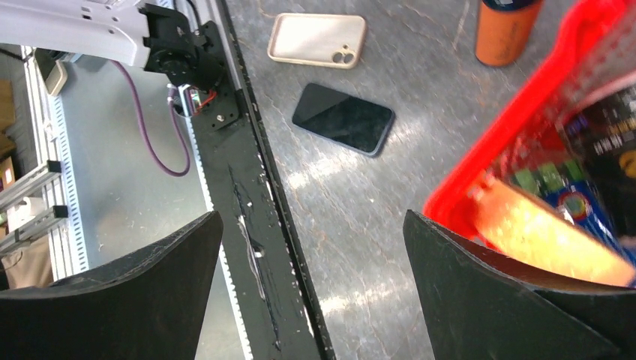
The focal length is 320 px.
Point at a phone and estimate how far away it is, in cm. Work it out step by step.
Position in the image: (345, 119)
Edge pixels: (334, 141), (351, 96)
Span in pixels = √((351 - 334)² + (141 - 96)²) = 48 px
Real span ≈ 6.8 cm
Depth = focal length · real span / span in pixels = 320 · 6.8 / 48 = 45.3 cm
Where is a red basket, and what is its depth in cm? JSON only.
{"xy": [590, 59], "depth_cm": 18.0}
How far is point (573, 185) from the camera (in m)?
0.282
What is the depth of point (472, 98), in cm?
40.4
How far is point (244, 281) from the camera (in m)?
0.515
